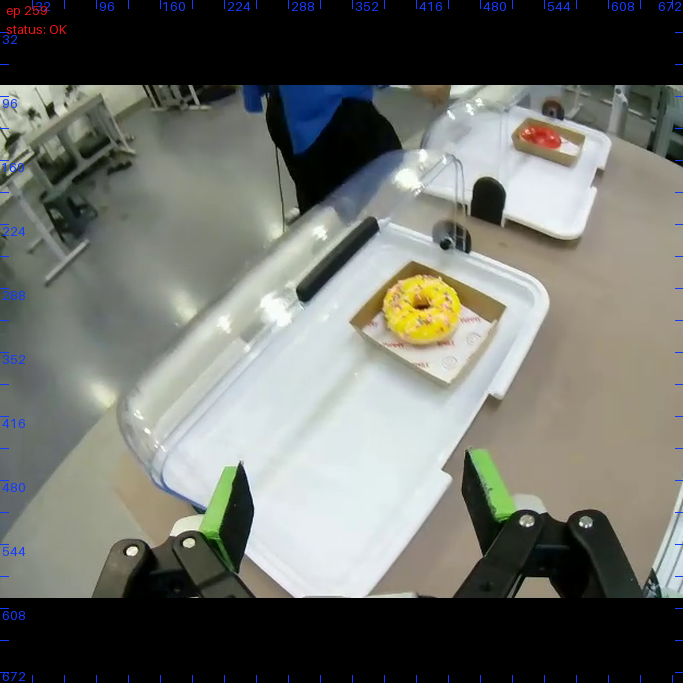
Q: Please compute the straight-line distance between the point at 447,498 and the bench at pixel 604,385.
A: 0.233 metres
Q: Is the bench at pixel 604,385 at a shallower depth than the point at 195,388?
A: No.
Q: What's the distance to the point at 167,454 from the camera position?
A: Maybe 0.253 metres.
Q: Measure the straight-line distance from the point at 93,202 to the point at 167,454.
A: Roughly 3.708 metres in a straight line.
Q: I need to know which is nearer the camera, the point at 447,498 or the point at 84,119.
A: I'd say the point at 447,498.
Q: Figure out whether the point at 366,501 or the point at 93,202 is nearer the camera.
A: That would be the point at 366,501.
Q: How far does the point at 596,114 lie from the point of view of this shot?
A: Depth: 2.568 metres.
